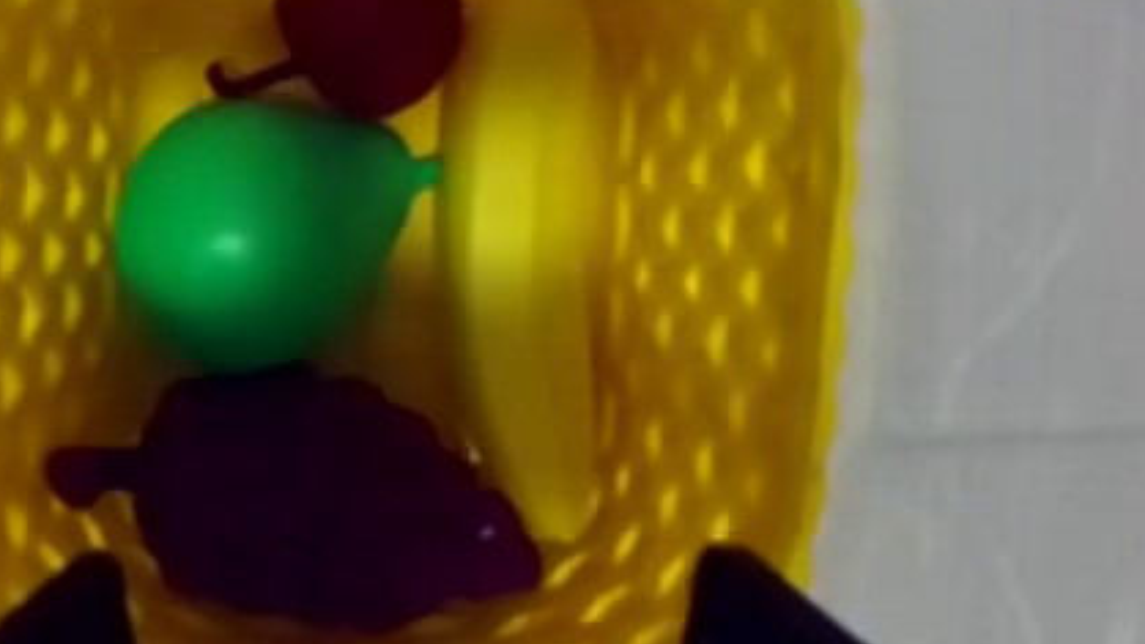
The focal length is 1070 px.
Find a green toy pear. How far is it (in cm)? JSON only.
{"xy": [239, 248], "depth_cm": 22.4}
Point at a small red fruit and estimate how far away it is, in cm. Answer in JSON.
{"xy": [371, 20], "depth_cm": 23.7}
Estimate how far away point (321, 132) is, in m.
0.237
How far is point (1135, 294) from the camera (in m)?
0.324
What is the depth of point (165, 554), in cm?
24.2
